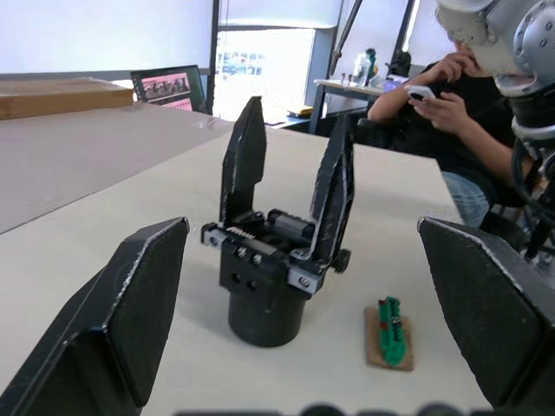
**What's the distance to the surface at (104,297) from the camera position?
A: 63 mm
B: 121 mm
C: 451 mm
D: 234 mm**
A: 63 mm

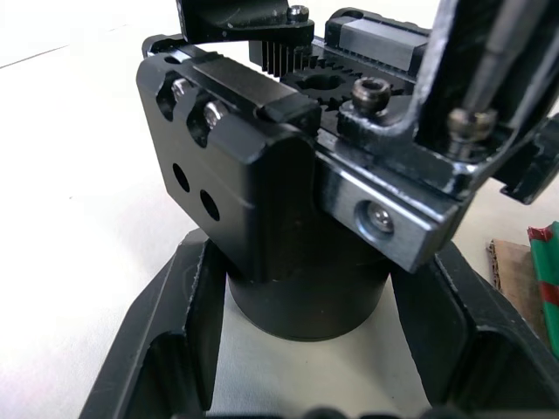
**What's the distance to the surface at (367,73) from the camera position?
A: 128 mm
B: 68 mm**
B: 68 mm

